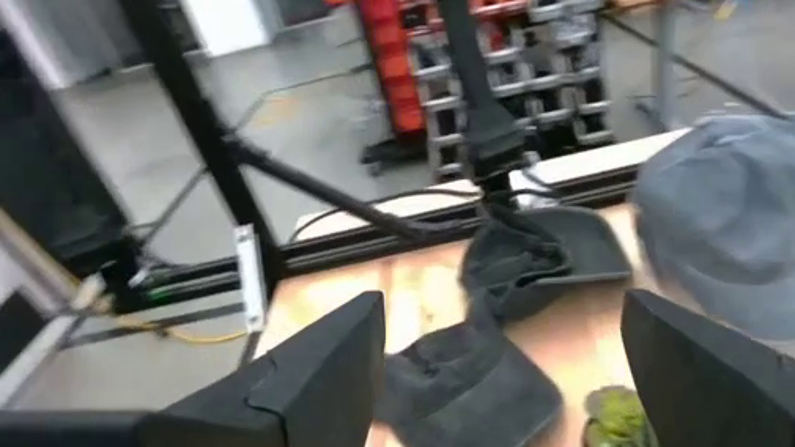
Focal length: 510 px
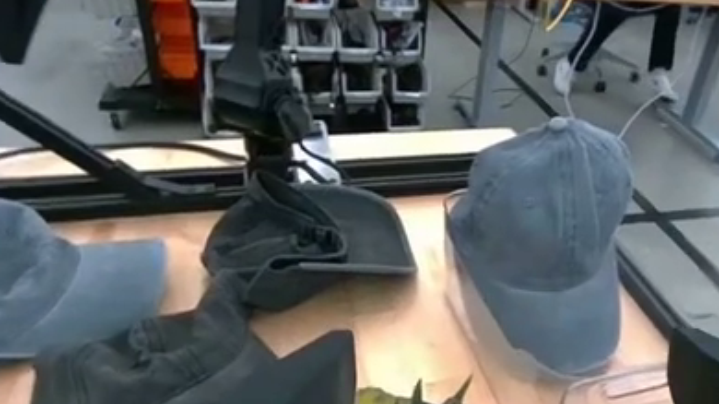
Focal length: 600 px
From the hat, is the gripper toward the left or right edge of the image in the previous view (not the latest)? left
